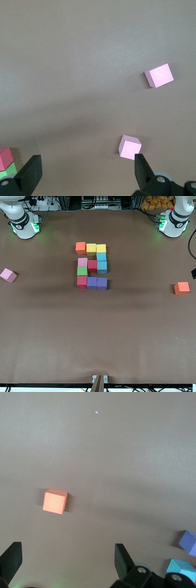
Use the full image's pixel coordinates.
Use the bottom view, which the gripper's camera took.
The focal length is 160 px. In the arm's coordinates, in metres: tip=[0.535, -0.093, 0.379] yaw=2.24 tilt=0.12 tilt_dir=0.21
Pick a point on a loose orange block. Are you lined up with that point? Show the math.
Loose orange block: at (55, 501)
Where the gripper would land: (80, 488)
Gap right in the picture ≈ -0.078 m
Gap up in the picture ≈ -0.030 m
Picture right, in the arm's axes = (cos(yaw), sin(yaw)) = (cos(2.24), sin(2.24)) = (-0.620, 0.784)
Picture up, in the arm's axes = (-sin(yaw), cos(yaw)) = (-0.784, -0.620)
Move = gap right × picture right + gap up × picture up = -0.078 × (-0.620, 0.784) + (-0.030) × (-0.784, -0.620) = (0.072, -0.043) m
Target = tip + move = (0.535, -0.093) + (0.072, -0.043) = (0.607, -0.136) m
Length of the move = √(0.072² + (-0.043)²) = 0.084 m
Lined up (within 0.02 m)? 0.084 ≥ 0.02, so no
